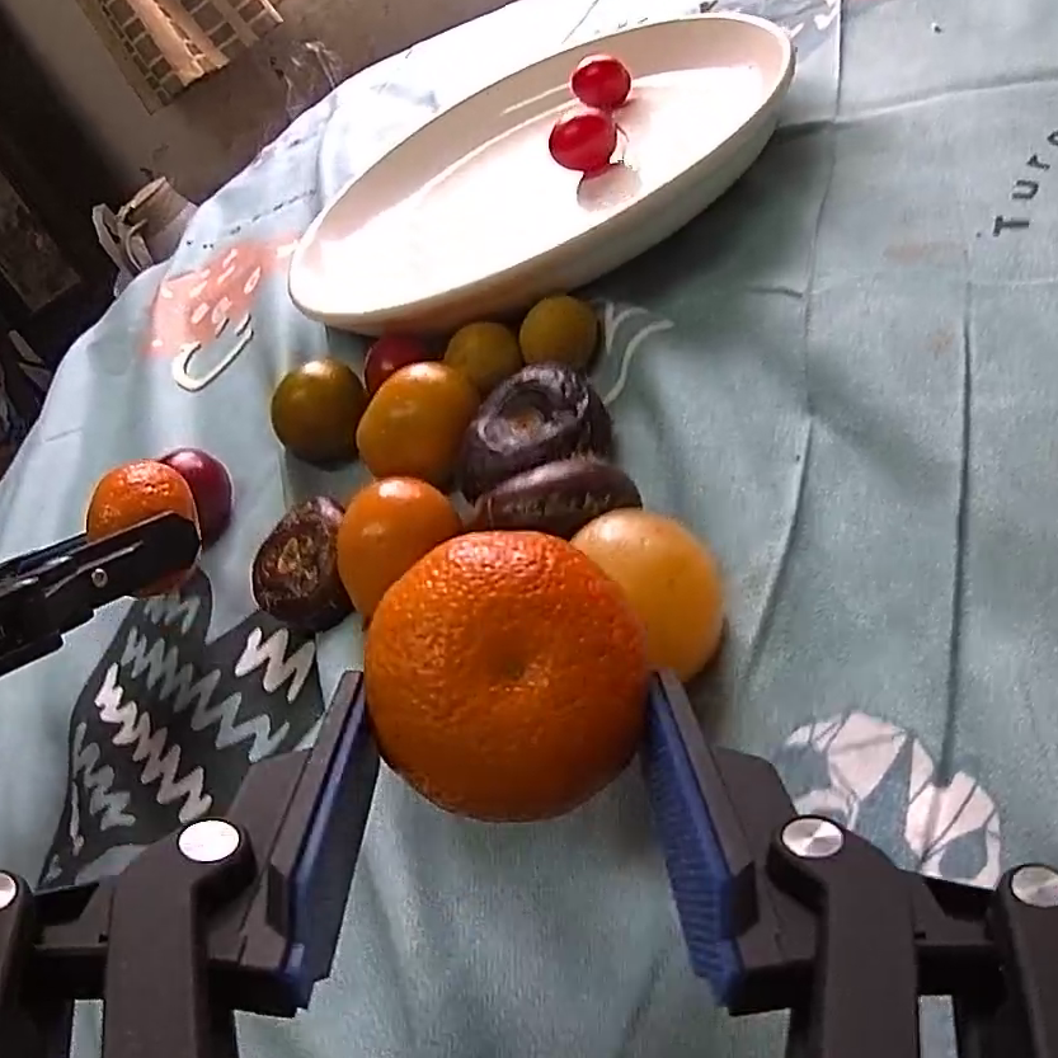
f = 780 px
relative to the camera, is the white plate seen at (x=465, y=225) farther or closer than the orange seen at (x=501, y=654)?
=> Farther
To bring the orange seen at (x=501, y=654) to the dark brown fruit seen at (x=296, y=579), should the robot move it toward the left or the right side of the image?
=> Left
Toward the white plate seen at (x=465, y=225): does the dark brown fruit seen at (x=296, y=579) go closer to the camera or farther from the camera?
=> Farther
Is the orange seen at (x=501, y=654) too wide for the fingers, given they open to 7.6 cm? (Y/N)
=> N
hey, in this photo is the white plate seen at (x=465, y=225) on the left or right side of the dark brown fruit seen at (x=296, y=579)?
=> Right
